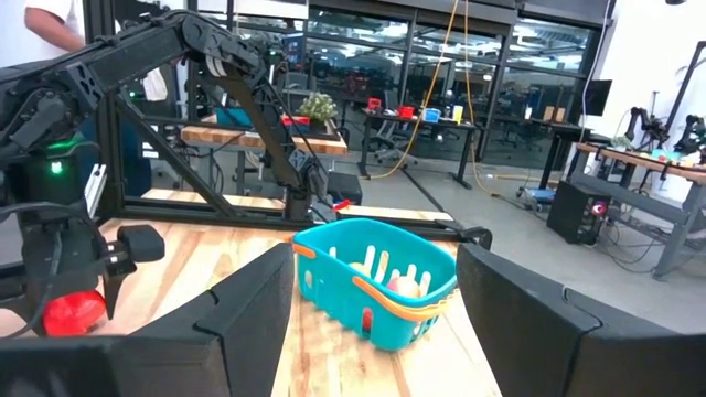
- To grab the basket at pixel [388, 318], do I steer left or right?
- Right, that's it.
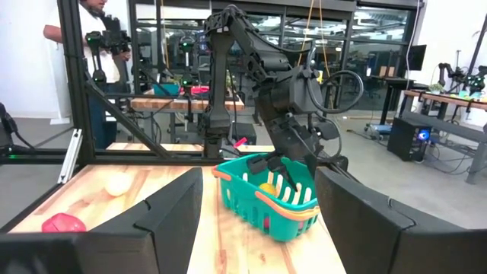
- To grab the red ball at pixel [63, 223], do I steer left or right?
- Left, that's it.
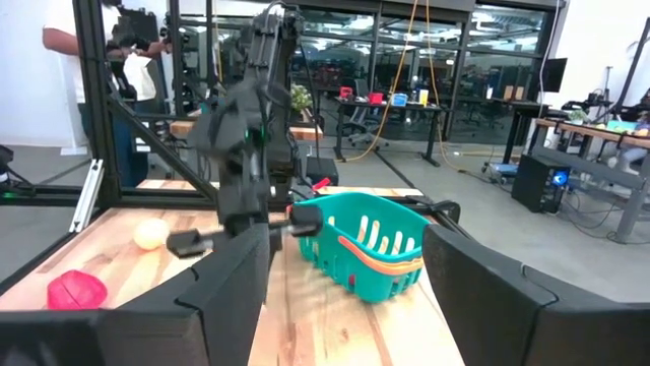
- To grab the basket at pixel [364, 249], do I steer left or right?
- Right, that's it.
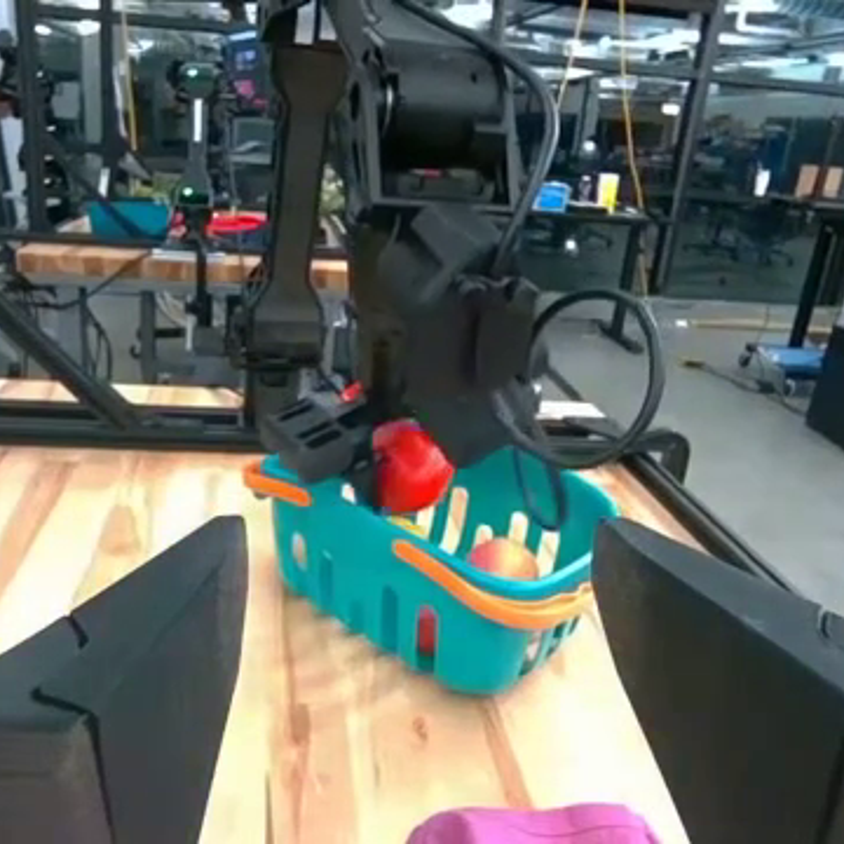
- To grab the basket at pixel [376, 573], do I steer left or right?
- Left, that's it.
